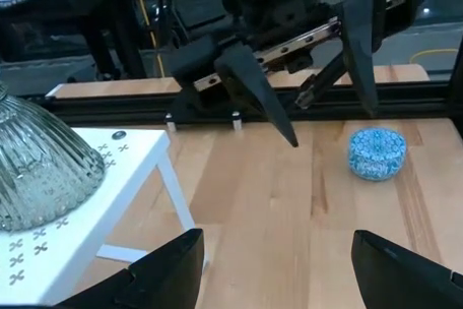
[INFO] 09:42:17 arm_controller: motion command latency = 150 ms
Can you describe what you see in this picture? Black robot gripper fingers are over a wooden tabletop that holds a small round blue-and-white object and a white stand with a ribbed glass item on it.
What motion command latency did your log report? The log reported a motion command latency of 150 ms.
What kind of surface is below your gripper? A light wooden tabletop
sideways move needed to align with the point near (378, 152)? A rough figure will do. Compared with the fingertips, the point near (378, 152) sits off to the side by 135 mm to the right.
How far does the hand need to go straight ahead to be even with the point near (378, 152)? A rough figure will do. Projected onto the approach axis, the distance from the fingertips to the point near (378, 152) comes to 258 mm.
